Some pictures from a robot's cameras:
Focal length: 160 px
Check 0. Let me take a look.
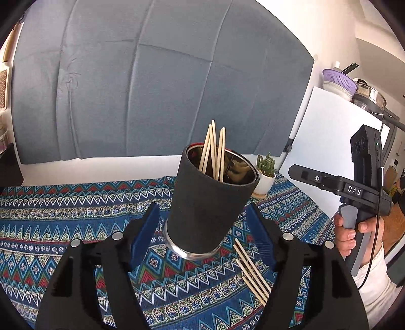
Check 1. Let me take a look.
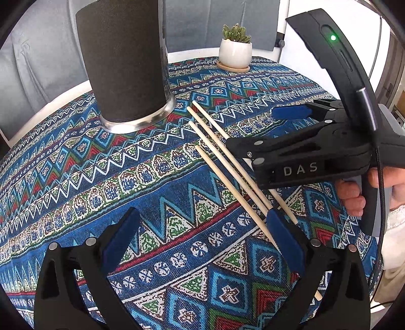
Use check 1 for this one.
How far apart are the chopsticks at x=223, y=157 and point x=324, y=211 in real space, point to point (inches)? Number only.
4.7
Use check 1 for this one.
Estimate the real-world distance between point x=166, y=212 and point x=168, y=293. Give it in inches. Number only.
2.5
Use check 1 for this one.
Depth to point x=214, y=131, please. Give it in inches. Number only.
6.9
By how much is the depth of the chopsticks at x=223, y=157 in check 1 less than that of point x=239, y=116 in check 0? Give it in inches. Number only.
14.7
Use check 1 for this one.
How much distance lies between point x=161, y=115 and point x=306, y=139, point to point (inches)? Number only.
6.4
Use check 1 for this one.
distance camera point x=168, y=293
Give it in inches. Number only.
3.2
